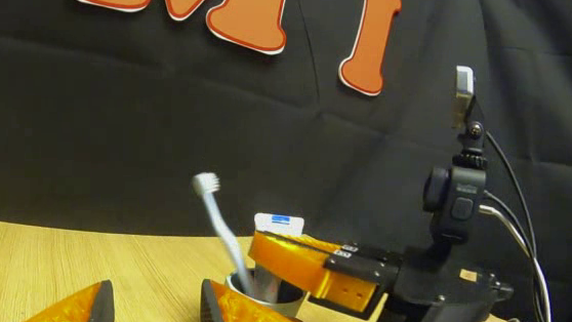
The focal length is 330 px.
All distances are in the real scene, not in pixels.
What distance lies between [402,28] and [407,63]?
10.1cm

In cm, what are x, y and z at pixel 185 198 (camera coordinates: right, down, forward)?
(-17.3, 7.5, 54.9)

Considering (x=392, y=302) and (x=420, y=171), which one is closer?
(x=392, y=302)

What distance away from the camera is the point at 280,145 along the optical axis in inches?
24.87

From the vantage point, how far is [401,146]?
823mm

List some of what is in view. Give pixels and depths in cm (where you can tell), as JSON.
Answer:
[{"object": "white toothbrush", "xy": [218, 225]}, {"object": "white toothpaste tube", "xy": [279, 225], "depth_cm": 33.6}, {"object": "metal cup", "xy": [276, 297], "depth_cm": 32.3}]

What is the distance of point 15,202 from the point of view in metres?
0.37

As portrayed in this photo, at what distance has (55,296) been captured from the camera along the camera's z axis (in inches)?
11.00

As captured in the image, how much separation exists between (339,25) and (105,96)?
0.49 m

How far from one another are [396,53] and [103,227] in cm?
77.7

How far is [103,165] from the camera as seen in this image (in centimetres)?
43.7

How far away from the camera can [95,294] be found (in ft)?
0.37

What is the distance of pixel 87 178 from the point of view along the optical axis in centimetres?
43.0

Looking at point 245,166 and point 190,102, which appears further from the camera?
point 245,166

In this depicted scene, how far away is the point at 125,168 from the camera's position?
462 mm

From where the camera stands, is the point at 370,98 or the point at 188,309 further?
the point at 370,98

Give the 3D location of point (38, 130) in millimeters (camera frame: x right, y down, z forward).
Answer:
(-333, -46, 353)

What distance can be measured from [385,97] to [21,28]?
0.74 m
